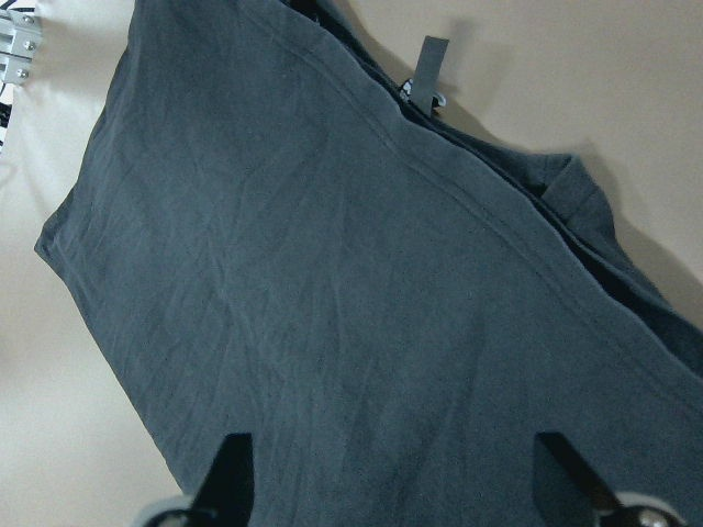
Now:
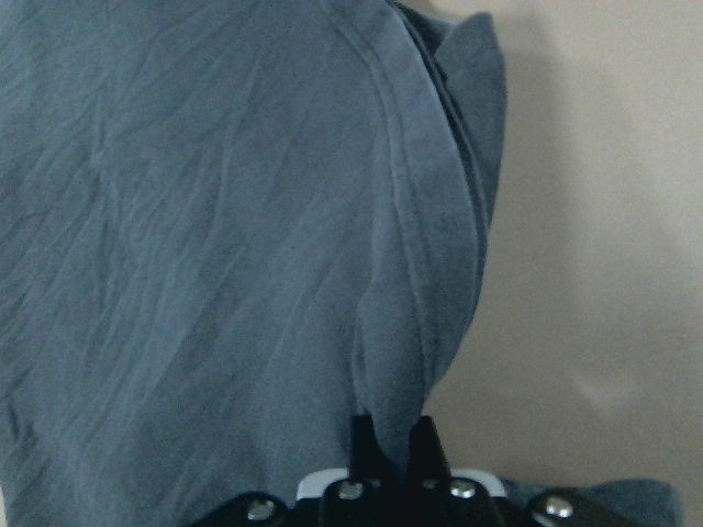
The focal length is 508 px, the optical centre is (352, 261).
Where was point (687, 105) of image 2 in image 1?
out of view
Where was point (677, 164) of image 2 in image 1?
out of view
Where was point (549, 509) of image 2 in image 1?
on the gripper
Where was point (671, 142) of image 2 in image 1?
out of view
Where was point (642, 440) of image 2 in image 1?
out of view
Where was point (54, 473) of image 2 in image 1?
out of view
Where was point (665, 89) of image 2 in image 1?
out of view
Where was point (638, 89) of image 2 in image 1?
out of view
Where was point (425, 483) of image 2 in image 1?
on the gripper
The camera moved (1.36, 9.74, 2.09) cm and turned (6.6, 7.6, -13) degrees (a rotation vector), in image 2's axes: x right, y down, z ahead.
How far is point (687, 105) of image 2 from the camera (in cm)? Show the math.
Same point in image 1: out of view, so can't triangulate
Depth ≈ 18.2 cm
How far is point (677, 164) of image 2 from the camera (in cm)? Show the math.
Same point in image 1: out of view, so can't triangulate
Depth ≈ 18.0 cm
